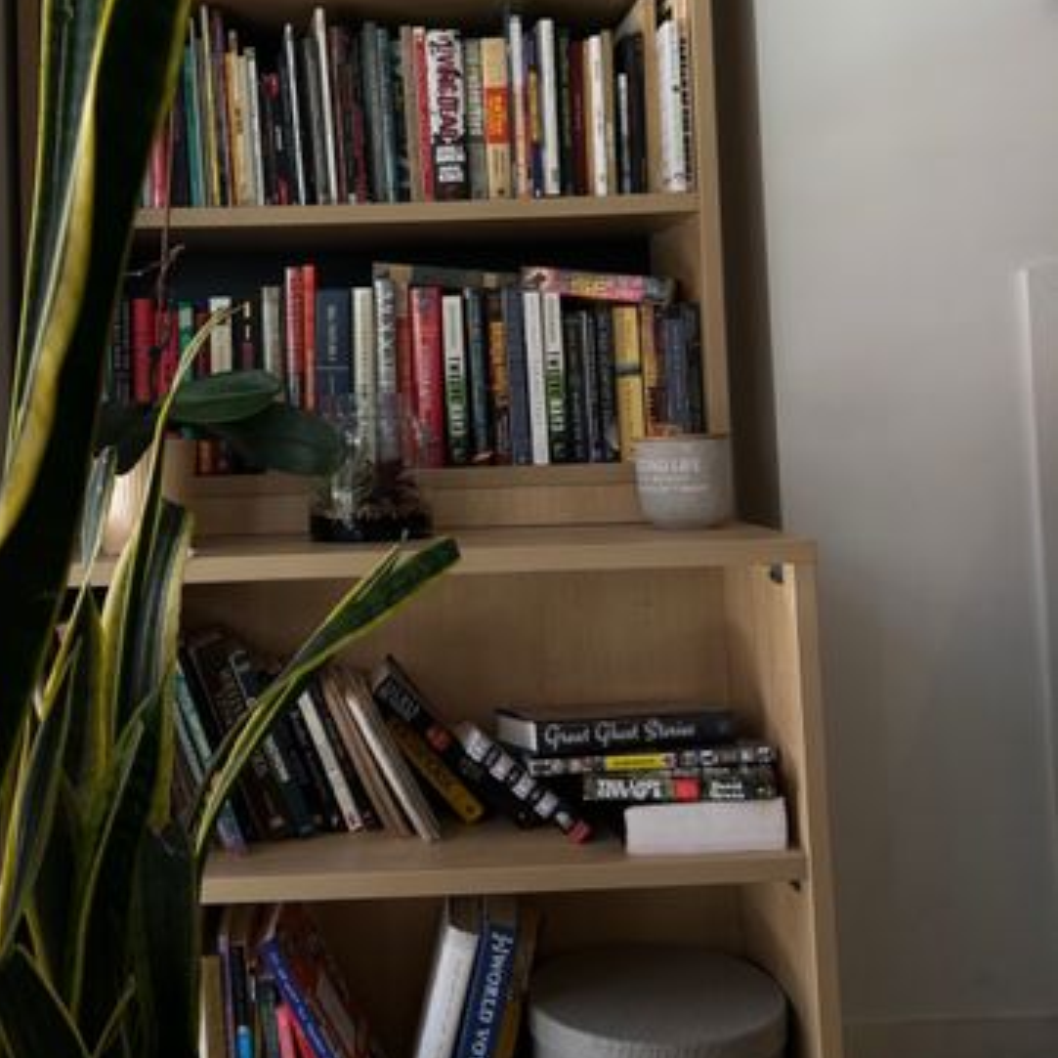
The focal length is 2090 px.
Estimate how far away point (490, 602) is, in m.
2.55
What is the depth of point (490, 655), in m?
2.55
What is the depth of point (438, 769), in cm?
237.4
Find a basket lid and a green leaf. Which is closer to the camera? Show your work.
Basket lid: at (657, 1009), depth ≈ 223.6 cm
Green leaf: at (30, 490), depth ≈ 120.3 cm
Depths: 120.3 < 223.6
Closer to the camera: green leaf
